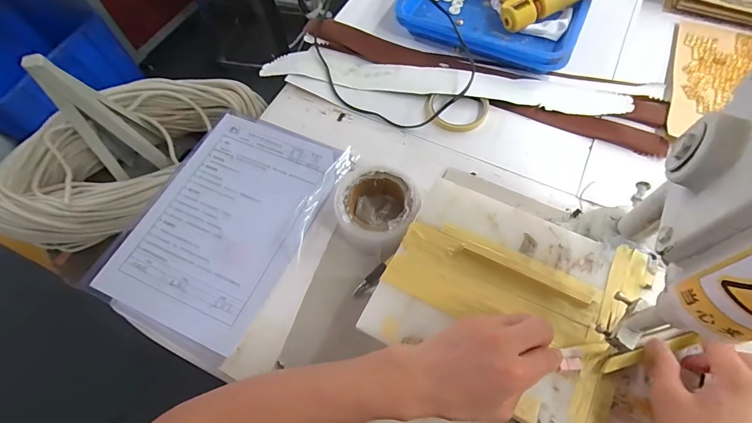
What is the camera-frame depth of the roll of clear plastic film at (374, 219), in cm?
47.8
